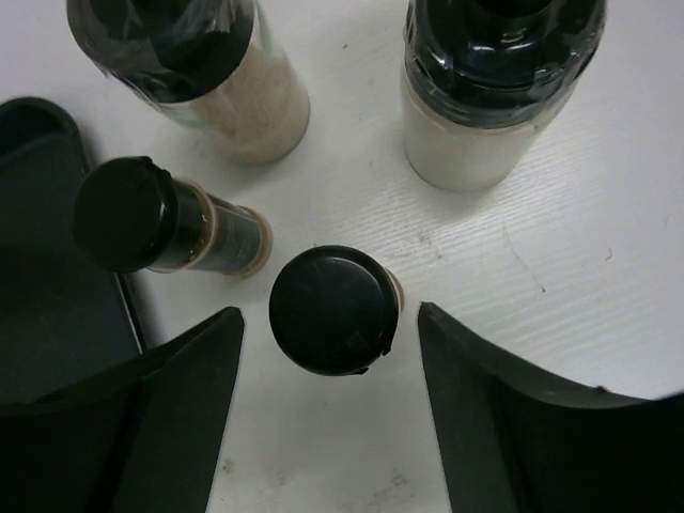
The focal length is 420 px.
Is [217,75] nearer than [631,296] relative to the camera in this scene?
Yes

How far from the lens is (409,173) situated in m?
0.233

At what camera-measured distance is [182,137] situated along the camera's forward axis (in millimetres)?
257

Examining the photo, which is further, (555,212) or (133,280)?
(133,280)

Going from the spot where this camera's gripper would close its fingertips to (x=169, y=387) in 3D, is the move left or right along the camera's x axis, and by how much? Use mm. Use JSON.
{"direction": "left", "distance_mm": 31}

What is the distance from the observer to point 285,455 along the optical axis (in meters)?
0.233

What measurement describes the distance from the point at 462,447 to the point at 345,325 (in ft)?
0.148

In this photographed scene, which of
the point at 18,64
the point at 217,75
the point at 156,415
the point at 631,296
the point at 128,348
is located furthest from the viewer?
the point at 18,64

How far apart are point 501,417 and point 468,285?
0.159m

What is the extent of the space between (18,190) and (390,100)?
0.809ft

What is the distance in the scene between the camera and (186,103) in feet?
0.536

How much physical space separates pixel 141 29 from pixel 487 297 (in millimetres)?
192

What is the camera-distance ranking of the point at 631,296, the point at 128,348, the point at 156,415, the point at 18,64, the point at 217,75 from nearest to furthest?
the point at 156,415, the point at 217,75, the point at 631,296, the point at 128,348, the point at 18,64

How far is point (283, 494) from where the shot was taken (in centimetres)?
23.2

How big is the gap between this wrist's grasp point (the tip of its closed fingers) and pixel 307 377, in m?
0.098

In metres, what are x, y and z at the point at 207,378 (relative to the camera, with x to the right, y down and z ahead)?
(-0.036, 0.031, 0.111)

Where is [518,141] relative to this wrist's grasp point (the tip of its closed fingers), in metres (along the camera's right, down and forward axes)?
(0.070, -0.064, 0.007)

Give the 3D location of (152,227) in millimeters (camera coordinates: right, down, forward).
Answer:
(-64, -11, 140)

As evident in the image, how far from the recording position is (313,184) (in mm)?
242

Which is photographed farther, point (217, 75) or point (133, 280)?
point (133, 280)

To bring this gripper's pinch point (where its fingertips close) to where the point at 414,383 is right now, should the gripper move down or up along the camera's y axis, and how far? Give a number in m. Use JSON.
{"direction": "down", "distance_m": 0.047}

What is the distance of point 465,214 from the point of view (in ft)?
0.745

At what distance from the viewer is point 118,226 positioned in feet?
0.465

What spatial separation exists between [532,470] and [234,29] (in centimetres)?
15.8

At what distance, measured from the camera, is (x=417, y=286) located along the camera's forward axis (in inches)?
8.99

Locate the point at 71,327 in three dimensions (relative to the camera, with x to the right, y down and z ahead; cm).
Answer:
(-17.0, 4.2, 25.9)

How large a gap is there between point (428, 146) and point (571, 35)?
72 millimetres
